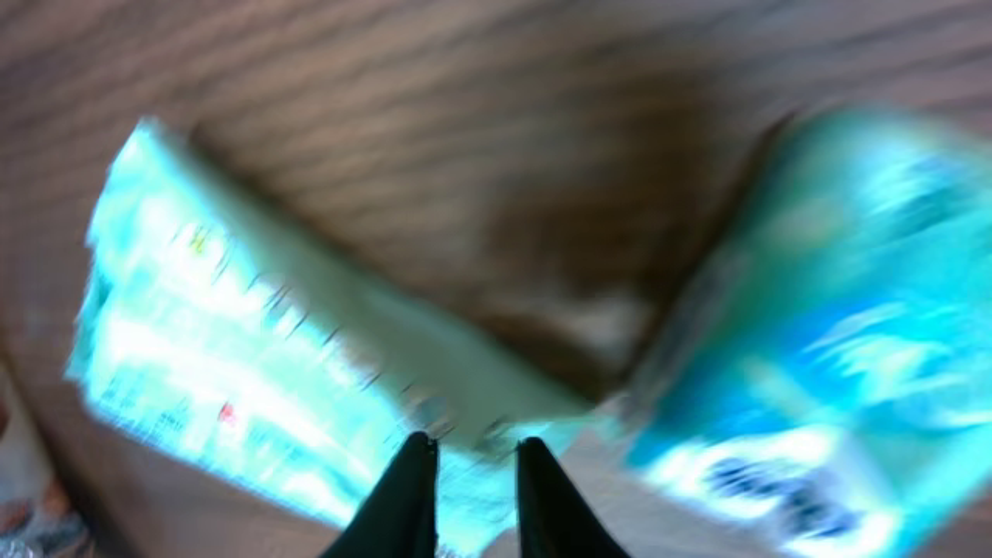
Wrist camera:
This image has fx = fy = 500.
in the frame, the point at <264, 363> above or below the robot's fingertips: above
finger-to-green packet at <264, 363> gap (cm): 5.5
